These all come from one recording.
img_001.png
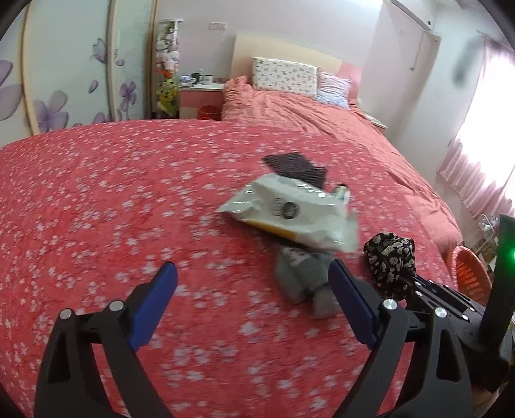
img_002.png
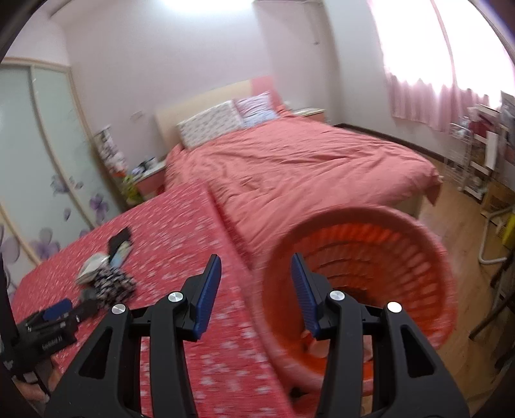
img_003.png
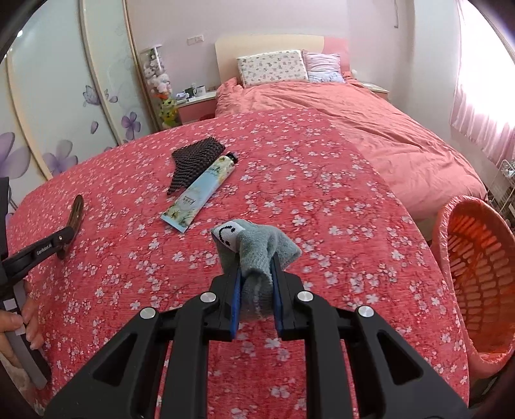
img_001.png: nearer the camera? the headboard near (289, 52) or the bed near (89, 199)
bed
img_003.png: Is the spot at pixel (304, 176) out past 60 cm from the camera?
nope
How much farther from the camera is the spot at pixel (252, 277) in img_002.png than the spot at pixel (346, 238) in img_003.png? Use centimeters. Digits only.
8.3
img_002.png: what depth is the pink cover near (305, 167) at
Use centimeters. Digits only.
98.8
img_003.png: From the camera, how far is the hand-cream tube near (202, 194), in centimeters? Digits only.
20.6
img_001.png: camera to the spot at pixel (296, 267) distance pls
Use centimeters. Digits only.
16.1
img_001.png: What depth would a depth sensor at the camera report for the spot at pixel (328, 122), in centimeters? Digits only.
138.4
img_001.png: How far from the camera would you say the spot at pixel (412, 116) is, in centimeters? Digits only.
214.0
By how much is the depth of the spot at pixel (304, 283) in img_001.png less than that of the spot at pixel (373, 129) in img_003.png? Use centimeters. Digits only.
70.9
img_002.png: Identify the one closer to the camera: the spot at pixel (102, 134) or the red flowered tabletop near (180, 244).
red flowered tabletop near (180, 244)
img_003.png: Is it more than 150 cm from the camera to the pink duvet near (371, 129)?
nope
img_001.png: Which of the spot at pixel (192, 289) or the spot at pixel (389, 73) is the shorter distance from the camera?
spot at pixel (192, 289)
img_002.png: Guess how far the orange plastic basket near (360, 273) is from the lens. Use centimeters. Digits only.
35.6
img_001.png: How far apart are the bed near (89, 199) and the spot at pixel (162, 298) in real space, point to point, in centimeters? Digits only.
20.9
